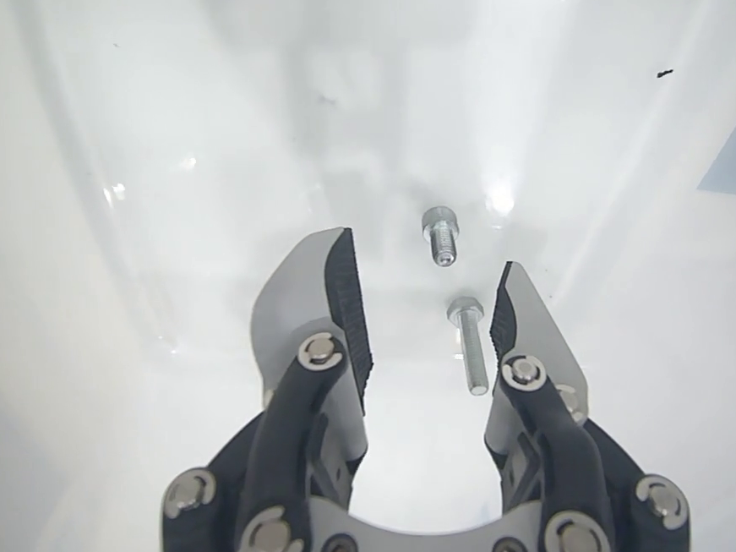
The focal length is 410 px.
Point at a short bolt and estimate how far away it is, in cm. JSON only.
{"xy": [439, 234], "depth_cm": 14.1}
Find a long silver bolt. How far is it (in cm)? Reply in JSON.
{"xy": [466, 346], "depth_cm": 16.3}
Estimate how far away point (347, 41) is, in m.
0.107
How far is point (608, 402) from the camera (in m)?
0.239
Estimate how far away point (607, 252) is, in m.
0.161
